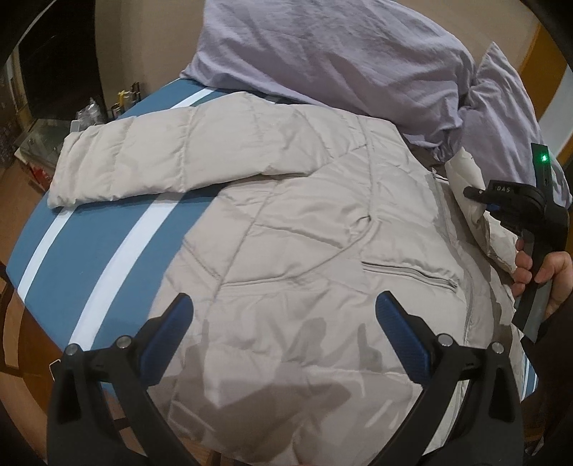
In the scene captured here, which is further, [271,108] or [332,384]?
[271,108]

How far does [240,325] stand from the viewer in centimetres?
13.7

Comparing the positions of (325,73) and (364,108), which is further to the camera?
(364,108)

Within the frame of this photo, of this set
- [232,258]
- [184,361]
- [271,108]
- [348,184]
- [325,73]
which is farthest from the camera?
[325,73]

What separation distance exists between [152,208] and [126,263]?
2.55 inches

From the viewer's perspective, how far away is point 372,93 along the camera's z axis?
12.77 inches

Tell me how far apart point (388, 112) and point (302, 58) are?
194 mm

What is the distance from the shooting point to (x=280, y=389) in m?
0.121

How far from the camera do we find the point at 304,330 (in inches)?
5.62

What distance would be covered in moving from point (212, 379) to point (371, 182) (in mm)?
269

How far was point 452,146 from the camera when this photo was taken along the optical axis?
14.39 inches

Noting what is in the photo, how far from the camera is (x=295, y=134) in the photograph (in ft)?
0.820

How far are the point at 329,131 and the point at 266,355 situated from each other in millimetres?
298

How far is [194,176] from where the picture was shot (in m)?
0.206

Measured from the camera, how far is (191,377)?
108mm

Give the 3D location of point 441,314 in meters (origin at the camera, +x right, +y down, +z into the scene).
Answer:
(0.138, 0.072, 0.149)

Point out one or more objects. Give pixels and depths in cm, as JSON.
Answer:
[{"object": "beige puffer jacket", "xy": [297, 229], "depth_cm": 18.9}, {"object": "crumpled lilac duvet", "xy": [340, 60], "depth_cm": 29.2}]

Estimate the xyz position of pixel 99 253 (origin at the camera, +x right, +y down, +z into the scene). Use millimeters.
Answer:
(-188, 20, 162)
